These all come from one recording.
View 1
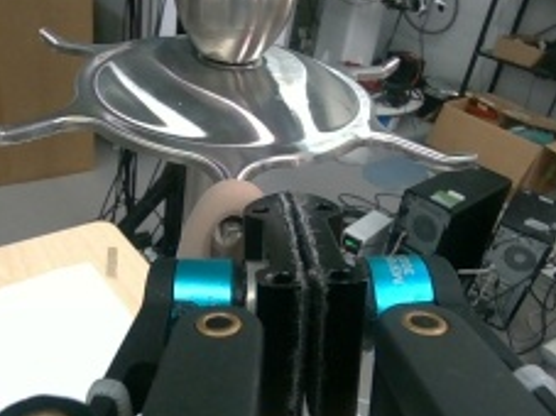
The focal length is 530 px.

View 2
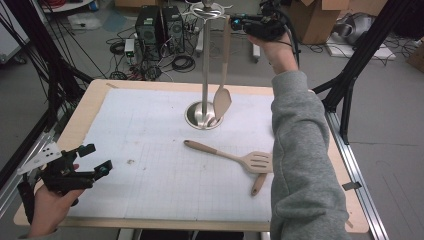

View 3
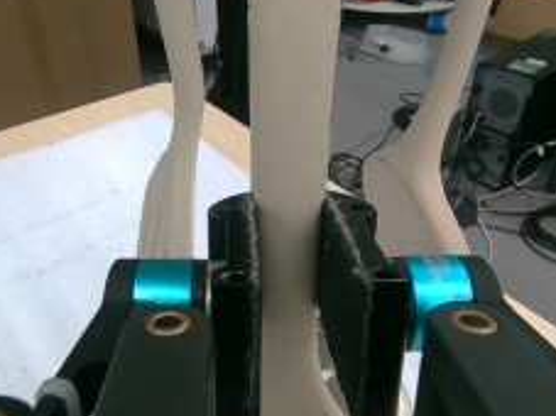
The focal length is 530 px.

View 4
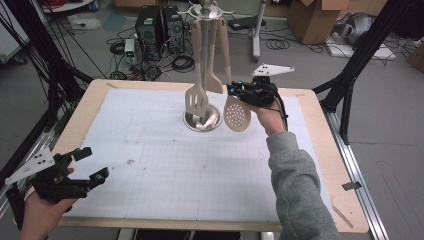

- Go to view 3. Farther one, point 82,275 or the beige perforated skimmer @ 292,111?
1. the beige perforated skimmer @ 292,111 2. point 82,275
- 2
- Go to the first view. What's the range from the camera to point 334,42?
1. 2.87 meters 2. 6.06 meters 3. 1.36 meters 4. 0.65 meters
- 1
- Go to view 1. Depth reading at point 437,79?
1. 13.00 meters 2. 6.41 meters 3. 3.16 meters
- 3
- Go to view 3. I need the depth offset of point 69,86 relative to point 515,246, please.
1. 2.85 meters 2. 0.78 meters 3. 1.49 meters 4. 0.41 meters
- 4
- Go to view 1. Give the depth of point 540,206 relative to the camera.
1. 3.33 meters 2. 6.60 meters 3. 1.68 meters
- 3
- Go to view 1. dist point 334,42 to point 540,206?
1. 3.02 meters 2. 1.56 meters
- 2
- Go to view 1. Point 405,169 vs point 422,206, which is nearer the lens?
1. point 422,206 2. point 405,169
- 1
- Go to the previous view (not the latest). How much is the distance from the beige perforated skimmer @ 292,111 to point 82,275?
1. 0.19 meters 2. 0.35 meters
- 2
